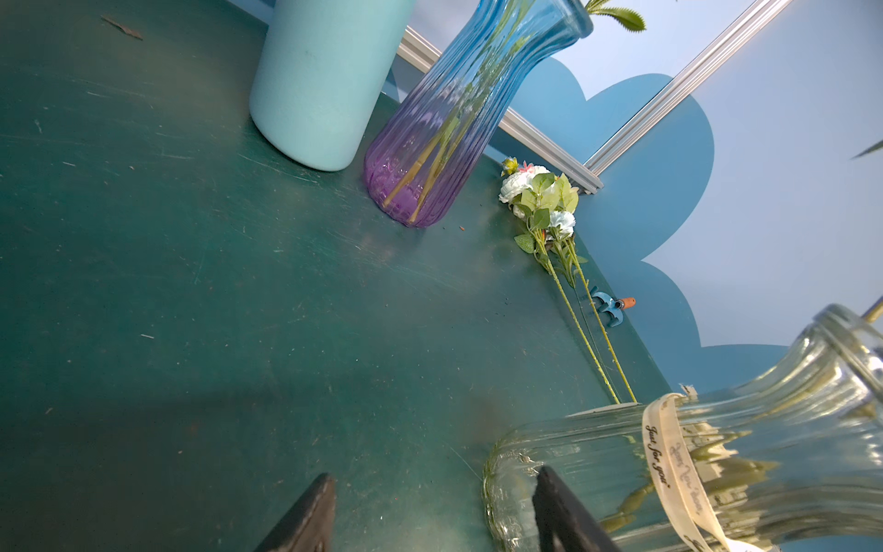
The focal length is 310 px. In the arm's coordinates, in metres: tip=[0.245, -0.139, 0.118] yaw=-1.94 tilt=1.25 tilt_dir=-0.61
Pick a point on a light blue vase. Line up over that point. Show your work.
Light blue vase: at (332, 41)
Going straight down, the gripper lands at: (317, 512)
Gap right in the image: about -0.087 m (measured in the arm's xy plane; from this camera angle, the point appears right of the landing spot)
Gap up in the image: about 0.243 m
Image right, in the arm's axes = (cos(yaw), sin(yaw)) = (cos(-1.94), sin(-1.94)) = (-0.361, -0.933)
Image up, in the arm's axes = (-sin(yaw), cos(yaw)) = (0.933, -0.361)
Move = gap right * image right + gap up * image up = -0.087 * (-0.361, -0.933) + 0.243 * (0.933, -0.361) = (0.258, -0.007) m
Goal = tip + move = (0.245, -0.139) + (0.258, -0.007) = (0.503, -0.146) m
Distance to move = sqrt(0.258^2 + (-0.007)^2) = 0.258 m
Lined up to begin with (within 0.02 m)? 0.258 >= 0.02, so no
